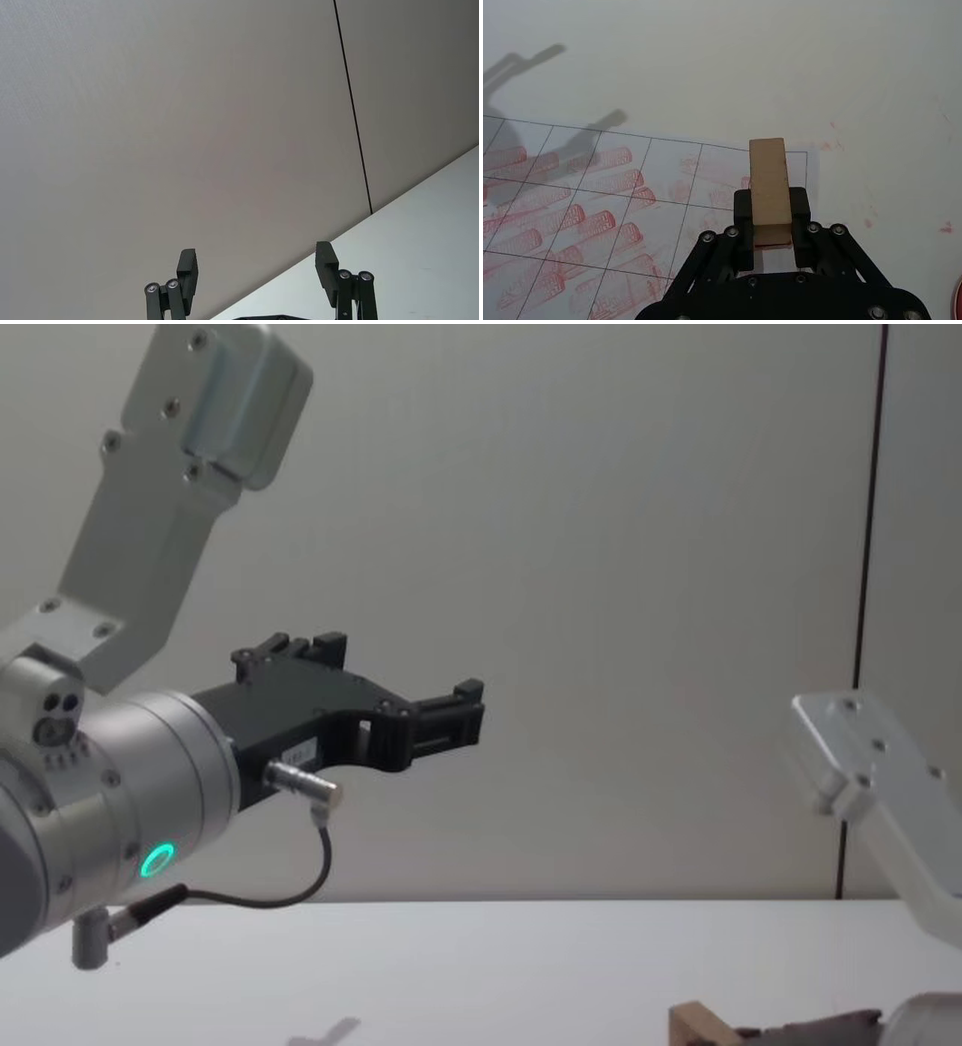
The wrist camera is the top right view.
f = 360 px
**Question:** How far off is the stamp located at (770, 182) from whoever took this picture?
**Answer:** Roughly 16.5 centimetres.

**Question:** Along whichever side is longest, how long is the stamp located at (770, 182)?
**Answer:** Roughly 5.0 centimetres.

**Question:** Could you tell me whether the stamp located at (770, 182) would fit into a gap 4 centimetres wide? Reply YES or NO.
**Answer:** YES.

